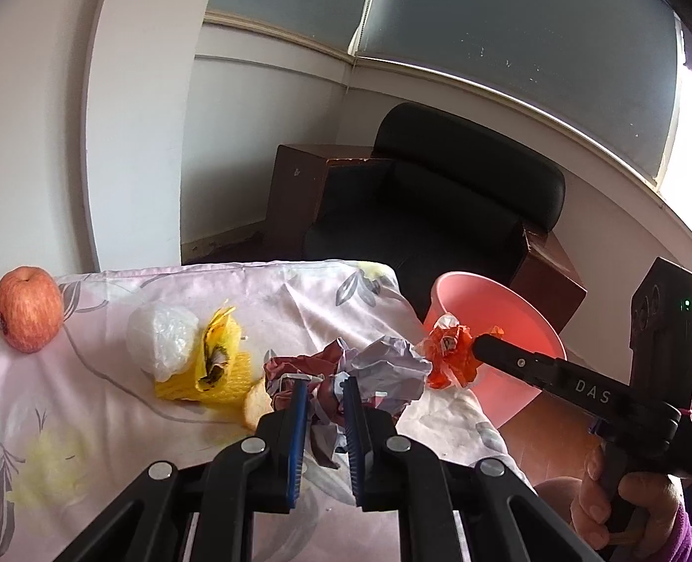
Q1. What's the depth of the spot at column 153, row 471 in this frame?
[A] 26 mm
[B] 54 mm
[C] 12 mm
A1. B

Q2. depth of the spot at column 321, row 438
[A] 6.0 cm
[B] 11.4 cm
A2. B

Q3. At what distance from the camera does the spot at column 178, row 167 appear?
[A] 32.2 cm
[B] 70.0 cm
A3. B

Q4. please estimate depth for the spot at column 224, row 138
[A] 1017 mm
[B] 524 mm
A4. A

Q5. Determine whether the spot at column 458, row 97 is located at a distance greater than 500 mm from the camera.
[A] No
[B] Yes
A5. B

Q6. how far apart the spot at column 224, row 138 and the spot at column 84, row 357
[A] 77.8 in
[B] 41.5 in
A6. B

